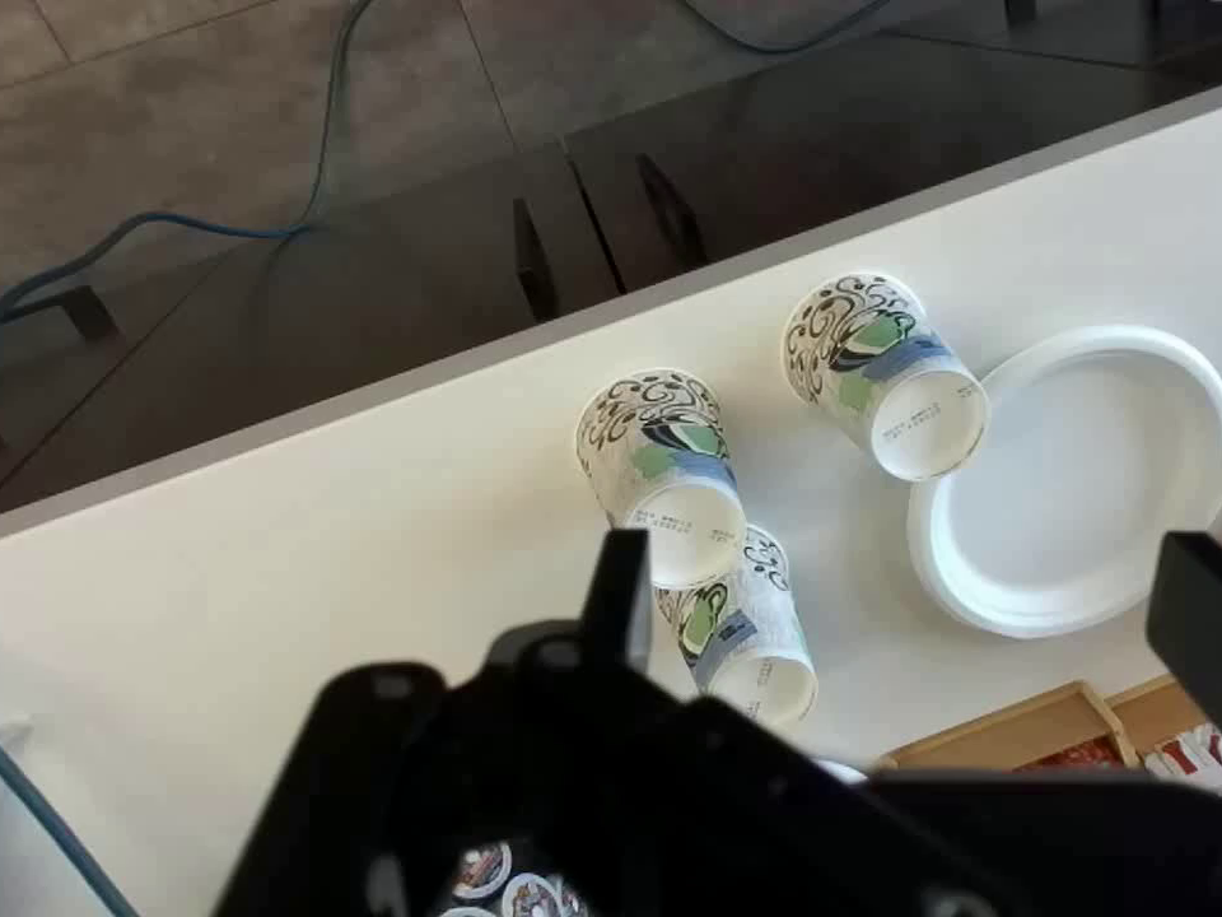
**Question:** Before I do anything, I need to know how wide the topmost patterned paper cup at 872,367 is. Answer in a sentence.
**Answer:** The width of the topmost patterned paper cup at 872,367 is 6.5 centimetres.

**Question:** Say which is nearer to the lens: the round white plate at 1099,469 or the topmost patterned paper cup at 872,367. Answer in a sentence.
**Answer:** Of the round white plate at 1099,469 and the topmost patterned paper cup at 872,367, the one in front from the camera's view is the topmost patterned paper cup.

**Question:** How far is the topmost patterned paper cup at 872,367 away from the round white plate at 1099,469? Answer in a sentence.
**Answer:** Taking depth into account, the topmost patterned paper cup at 872,367 and the round white plate at 1099,469 are 24.7 centimetres apart.

